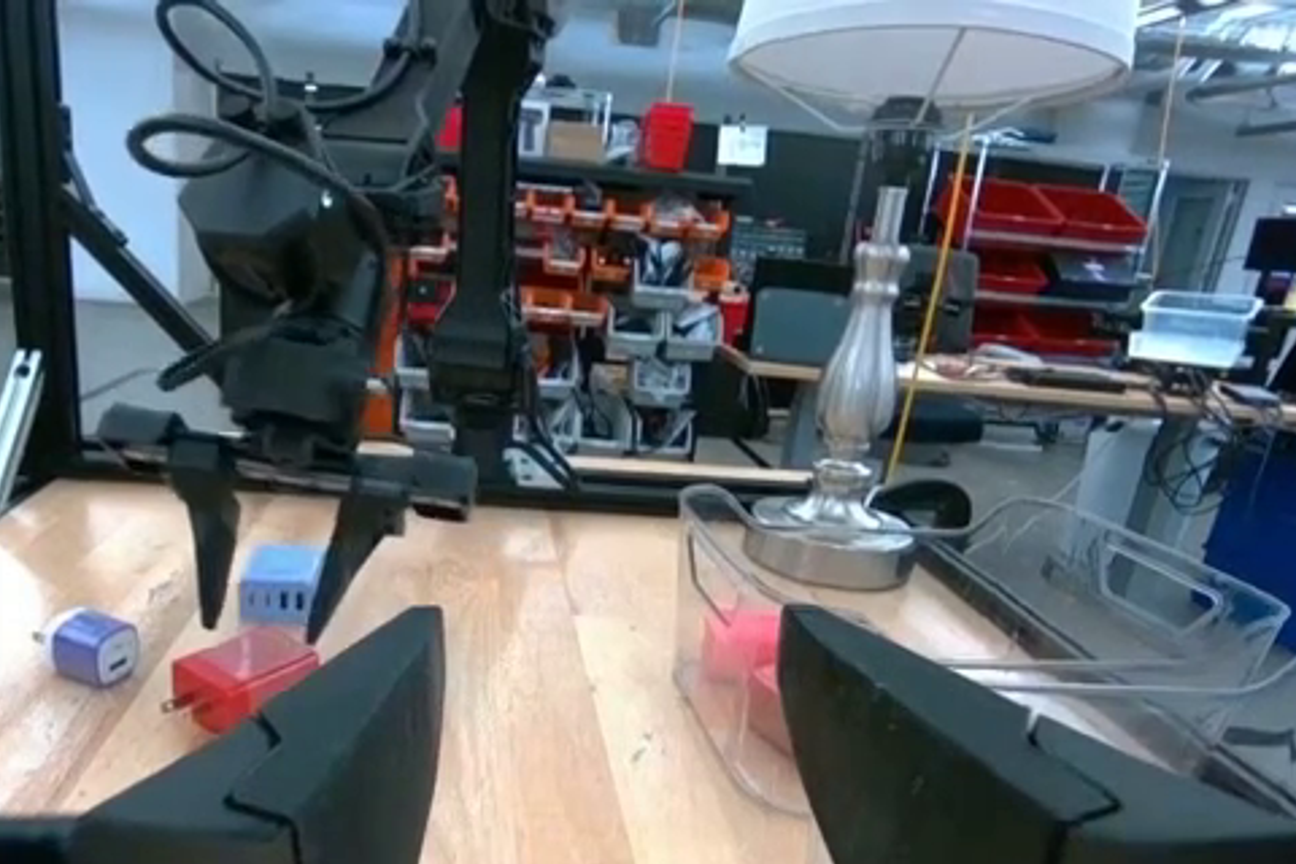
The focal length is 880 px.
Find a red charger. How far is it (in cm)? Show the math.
Position in the image: (230, 676)
Opposite edges: (168, 709), (311, 650)
Size in the image = √((311 − 168)² + (709 − 650)²) = 155 px
Physical size ≈ 7.2 cm
Depth = focal length × physical size / size in the image = 880 × 7.2 / 155 = 40.9 cm
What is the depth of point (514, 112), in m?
0.66
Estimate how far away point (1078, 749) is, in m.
0.07
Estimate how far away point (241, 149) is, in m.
0.38
